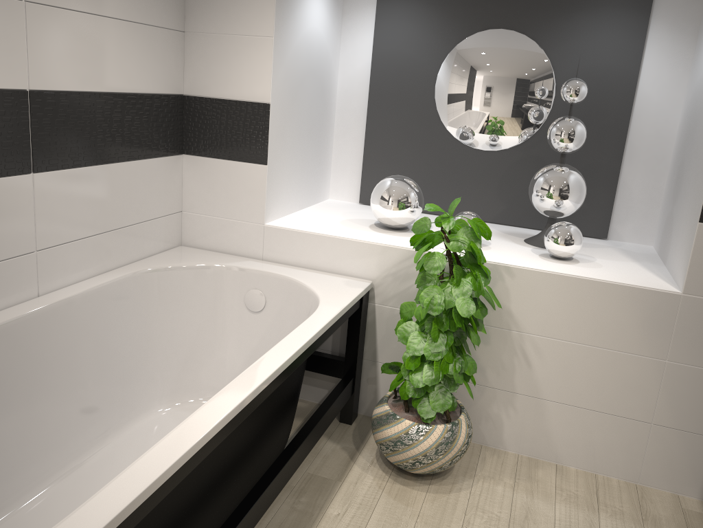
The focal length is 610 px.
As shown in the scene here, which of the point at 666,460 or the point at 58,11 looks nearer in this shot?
the point at 58,11

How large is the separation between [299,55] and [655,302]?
192cm

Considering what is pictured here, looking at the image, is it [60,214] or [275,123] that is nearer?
[60,214]

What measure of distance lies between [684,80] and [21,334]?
120 inches

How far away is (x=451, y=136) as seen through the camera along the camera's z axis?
10.8ft

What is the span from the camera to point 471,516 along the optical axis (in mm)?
2267

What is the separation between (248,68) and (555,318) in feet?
5.62

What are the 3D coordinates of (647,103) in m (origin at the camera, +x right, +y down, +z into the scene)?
(1.46, -0.69, 2.99)

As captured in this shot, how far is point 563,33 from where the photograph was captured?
119 inches

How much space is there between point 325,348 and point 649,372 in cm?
140

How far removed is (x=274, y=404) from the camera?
2.13 m

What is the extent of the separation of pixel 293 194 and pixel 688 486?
2180mm

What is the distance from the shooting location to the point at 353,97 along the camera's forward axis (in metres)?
3.47

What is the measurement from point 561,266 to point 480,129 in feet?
3.20

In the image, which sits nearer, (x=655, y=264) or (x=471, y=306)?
(x=471, y=306)

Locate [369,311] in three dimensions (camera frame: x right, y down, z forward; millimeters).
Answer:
(80, 310, 2783)

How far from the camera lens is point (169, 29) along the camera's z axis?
268 centimetres

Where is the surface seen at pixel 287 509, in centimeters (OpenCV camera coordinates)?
(-23, 97, 222)

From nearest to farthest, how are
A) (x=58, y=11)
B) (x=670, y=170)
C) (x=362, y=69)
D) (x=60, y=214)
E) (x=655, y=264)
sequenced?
(x=58, y=11) < (x=60, y=214) < (x=655, y=264) < (x=670, y=170) < (x=362, y=69)

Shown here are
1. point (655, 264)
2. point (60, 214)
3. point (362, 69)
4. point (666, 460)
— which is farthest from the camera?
point (362, 69)

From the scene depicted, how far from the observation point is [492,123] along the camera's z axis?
318cm

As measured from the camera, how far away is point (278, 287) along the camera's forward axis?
2719 millimetres

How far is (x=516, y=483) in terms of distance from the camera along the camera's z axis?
2.48 meters
